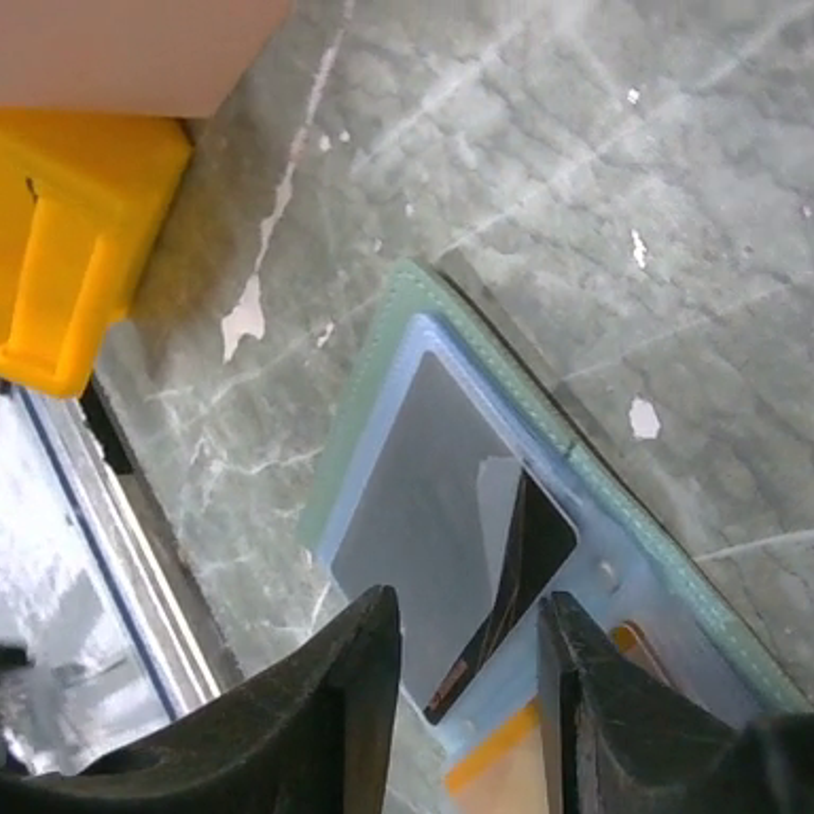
Determine whether the orange bin @ (1, 227) is positioned to the right of the gripper in the frame.
A: Yes
B: No
Answer: B
Would moving the gripper 0.37 meters in its pointing direction leave it still before the orange bin @ (1, 227)?
A: Yes
B: No
Answer: B
